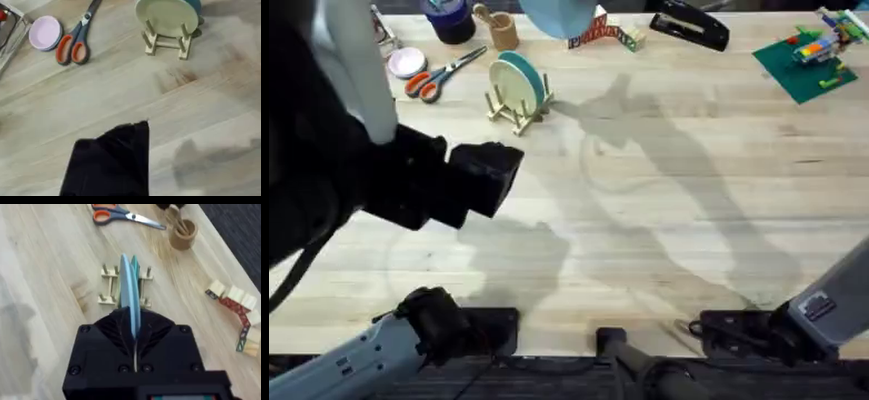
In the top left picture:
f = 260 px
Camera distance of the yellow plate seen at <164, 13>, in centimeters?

It's roughly 46.8 cm from the lens.

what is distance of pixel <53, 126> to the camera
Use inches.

I'd estimate 22.5 in.

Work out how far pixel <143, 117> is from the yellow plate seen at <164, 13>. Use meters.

I get 0.195 m.

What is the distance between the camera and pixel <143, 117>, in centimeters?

Depth: 51.1 cm.

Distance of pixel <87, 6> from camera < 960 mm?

Yes.

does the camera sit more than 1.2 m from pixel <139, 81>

No.

